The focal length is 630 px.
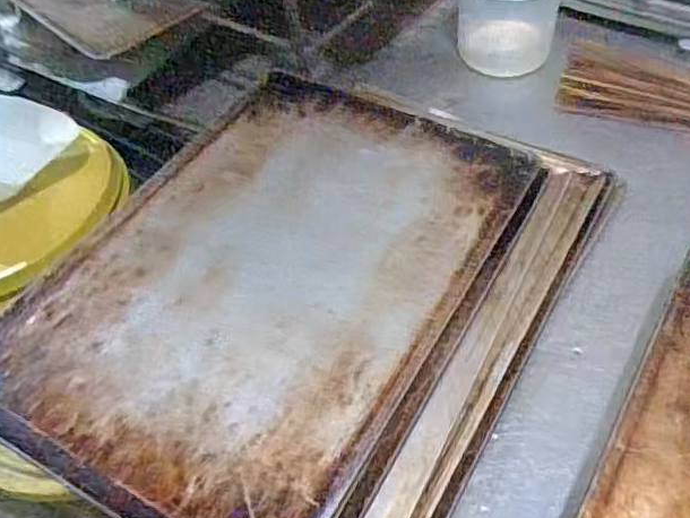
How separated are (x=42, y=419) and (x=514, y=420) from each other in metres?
0.349

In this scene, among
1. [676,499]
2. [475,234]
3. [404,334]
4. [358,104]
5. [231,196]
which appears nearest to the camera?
[676,499]

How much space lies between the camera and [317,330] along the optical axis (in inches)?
19.97

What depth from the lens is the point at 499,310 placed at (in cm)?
50.8

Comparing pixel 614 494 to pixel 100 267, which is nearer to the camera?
pixel 614 494

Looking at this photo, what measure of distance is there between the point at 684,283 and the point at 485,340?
0.512 ft

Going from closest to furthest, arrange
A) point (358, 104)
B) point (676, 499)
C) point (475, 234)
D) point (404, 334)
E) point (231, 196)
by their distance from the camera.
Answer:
1. point (676, 499)
2. point (404, 334)
3. point (475, 234)
4. point (231, 196)
5. point (358, 104)

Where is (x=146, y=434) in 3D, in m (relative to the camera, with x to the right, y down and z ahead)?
(-0.141, 0.127, 0.467)

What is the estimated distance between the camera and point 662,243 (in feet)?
1.832

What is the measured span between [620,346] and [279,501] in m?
0.293

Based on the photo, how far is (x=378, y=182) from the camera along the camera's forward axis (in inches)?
23.47

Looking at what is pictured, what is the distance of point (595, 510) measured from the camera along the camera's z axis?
1.188ft

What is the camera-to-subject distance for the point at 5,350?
52.4 centimetres

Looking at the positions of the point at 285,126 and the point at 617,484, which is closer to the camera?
the point at 617,484

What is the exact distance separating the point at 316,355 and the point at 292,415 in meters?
0.051

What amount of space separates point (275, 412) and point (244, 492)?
0.060 meters

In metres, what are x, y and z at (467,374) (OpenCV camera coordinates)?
(0.095, 0.089, 0.476)

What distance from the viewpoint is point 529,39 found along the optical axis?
2.355 feet

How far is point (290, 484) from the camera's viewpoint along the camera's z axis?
1.425ft

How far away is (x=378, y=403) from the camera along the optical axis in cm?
46.2

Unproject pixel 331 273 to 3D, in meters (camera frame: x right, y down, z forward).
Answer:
(-0.010, 0.012, 0.543)

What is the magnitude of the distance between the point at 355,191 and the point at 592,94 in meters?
0.298

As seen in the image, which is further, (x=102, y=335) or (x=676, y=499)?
(x=102, y=335)
